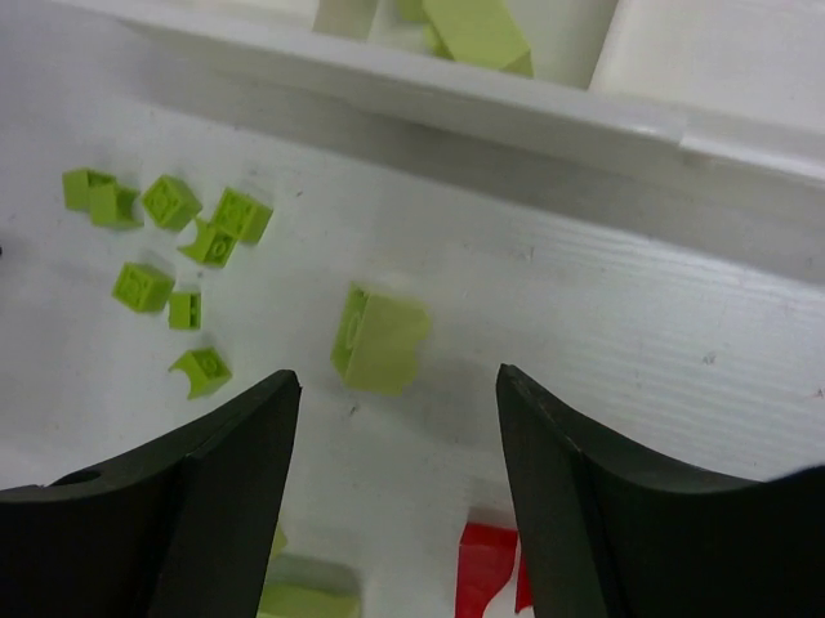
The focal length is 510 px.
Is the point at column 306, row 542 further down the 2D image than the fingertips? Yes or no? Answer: yes
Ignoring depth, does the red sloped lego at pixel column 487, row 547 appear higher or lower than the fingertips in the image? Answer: lower
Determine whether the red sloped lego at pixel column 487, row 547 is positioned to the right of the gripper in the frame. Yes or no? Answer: yes
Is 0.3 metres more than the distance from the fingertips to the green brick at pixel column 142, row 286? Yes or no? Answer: yes
